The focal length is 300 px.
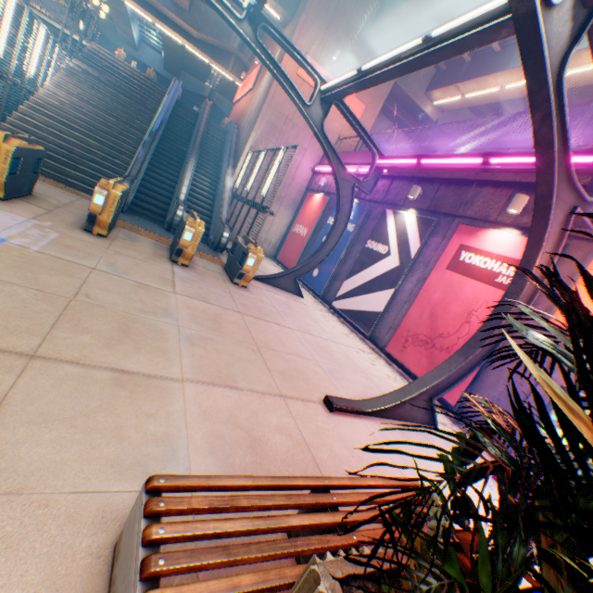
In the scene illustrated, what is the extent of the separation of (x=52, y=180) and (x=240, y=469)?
41.3ft

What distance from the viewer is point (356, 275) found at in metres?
11.6

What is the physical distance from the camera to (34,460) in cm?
215

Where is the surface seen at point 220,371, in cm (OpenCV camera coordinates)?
(-111, 110, 438)

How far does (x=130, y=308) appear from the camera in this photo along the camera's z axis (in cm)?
482

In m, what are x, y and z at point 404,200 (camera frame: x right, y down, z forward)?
(3.95, -3.51, 10.85)

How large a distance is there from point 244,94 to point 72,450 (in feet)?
83.4

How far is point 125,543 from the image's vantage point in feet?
5.68

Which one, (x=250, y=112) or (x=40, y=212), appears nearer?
(x=40, y=212)

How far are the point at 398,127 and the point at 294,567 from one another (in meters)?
25.8

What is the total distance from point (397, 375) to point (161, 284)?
6.62 metres

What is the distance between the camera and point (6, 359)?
282cm

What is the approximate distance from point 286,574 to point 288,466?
1661 millimetres

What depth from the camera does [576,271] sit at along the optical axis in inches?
231

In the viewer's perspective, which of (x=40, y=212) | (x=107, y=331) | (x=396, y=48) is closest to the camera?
(x=107, y=331)

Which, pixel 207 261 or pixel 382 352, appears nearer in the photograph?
pixel 382 352

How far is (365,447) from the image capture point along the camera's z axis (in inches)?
55.3

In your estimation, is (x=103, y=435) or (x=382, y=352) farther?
(x=382, y=352)

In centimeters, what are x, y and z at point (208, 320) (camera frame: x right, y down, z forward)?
(-174, 46, 582)

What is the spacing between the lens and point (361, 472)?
12.4 feet

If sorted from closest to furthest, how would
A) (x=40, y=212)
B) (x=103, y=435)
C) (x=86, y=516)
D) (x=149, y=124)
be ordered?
(x=86, y=516) → (x=103, y=435) → (x=40, y=212) → (x=149, y=124)

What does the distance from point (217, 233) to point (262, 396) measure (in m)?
10.3

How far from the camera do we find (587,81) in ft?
43.1
